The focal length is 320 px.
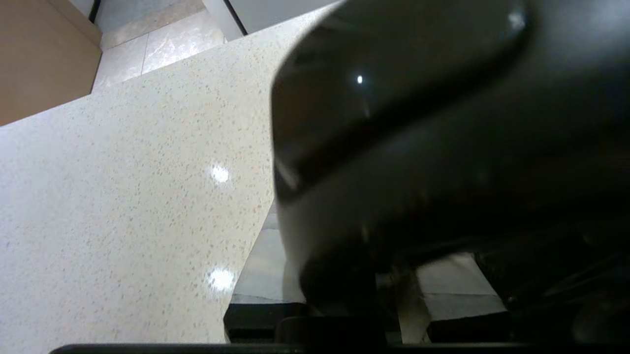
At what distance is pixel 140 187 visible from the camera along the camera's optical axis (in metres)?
0.394

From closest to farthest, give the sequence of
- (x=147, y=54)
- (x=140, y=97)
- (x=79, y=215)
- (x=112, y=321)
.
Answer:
(x=112, y=321) < (x=79, y=215) < (x=140, y=97) < (x=147, y=54)

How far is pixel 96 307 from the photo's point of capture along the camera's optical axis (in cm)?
33.8

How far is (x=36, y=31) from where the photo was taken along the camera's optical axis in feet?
6.649

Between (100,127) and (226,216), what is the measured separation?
29.2 centimetres

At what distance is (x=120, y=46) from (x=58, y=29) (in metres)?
0.377

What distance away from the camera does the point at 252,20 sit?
4.702 feet

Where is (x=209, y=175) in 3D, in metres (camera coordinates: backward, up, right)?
(-0.365, 0.007, -0.117)

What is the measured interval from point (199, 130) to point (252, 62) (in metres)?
0.116

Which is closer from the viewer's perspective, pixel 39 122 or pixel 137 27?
pixel 39 122

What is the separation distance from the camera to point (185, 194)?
365mm

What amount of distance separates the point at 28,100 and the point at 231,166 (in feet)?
7.123

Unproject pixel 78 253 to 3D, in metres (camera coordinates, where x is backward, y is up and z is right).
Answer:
(-0.379, -0.085, -0.278)

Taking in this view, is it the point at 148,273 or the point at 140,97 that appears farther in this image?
the point at 140,97

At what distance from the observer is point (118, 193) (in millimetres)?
402

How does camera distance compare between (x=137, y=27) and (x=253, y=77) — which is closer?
(x=253, y=77)

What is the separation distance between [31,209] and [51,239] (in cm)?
7.9

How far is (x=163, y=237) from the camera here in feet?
1.146

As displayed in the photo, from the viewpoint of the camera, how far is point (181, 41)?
221.9 cm

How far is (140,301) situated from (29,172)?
12.93 inches

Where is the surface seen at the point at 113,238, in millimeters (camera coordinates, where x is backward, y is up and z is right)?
(-372, -66, -232)

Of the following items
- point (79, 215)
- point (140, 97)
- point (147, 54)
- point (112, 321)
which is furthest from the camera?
point (147, 54)

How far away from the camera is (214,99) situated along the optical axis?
16.51 inches
